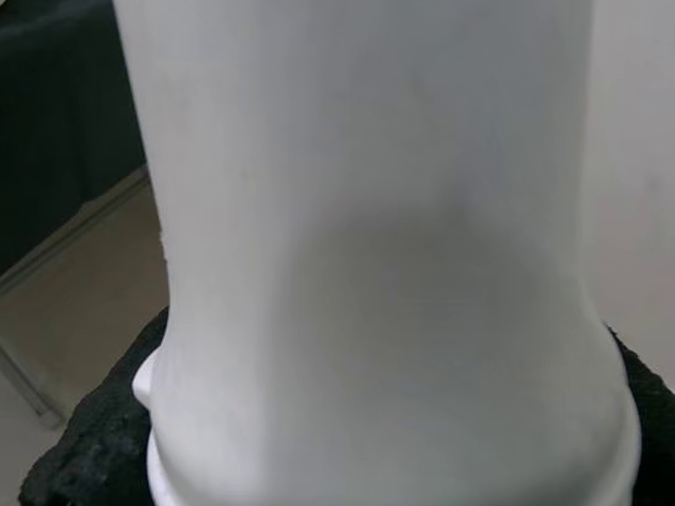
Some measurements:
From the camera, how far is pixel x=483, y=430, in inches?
2.2 inches
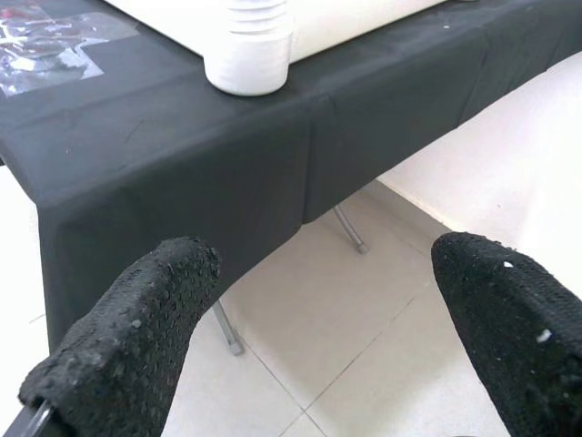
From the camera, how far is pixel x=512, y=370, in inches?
2.7 inches
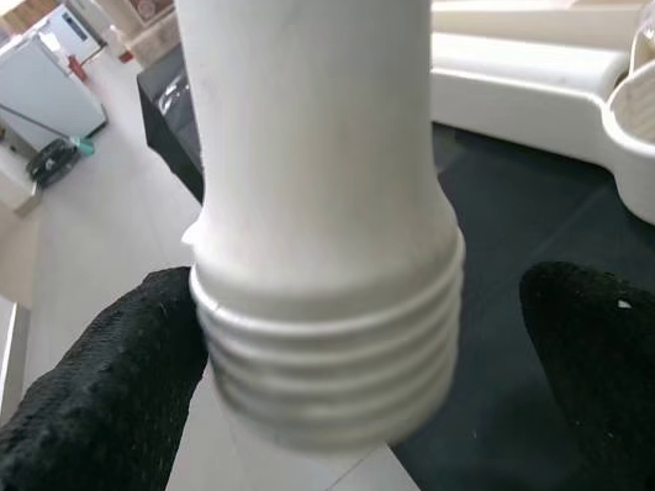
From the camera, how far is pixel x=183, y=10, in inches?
2.6 inches
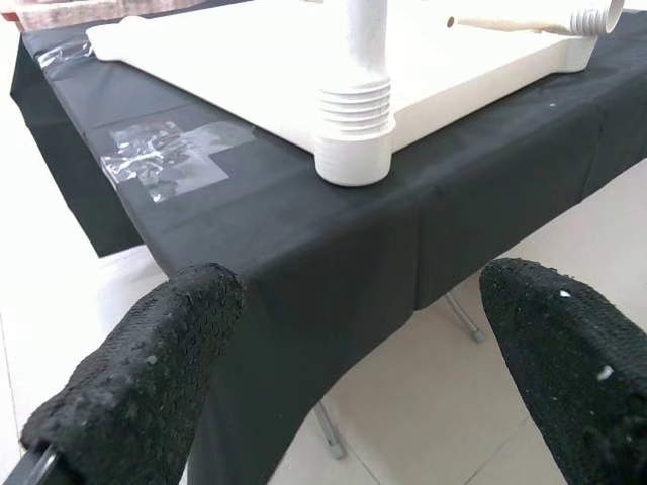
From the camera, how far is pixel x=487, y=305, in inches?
4.0 inches
